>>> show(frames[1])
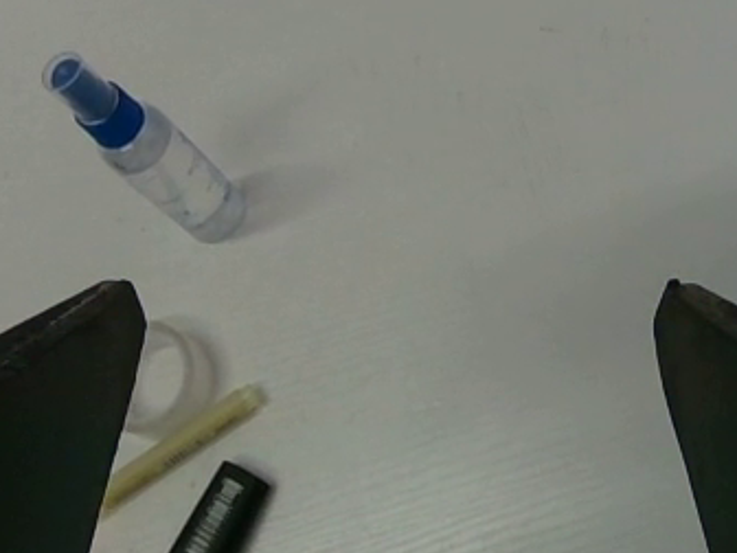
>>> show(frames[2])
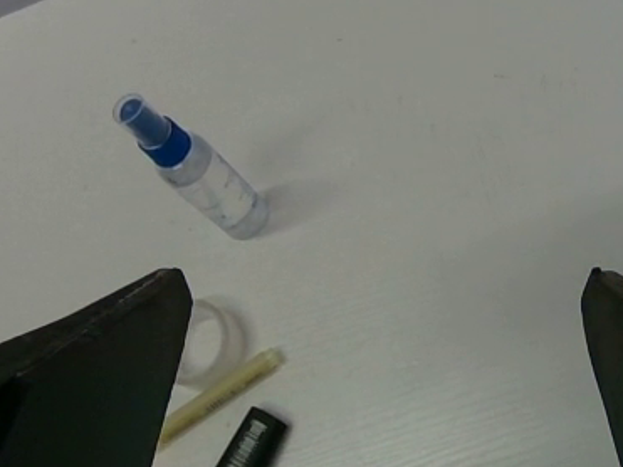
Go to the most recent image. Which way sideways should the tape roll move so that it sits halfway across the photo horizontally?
right
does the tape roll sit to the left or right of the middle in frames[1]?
left
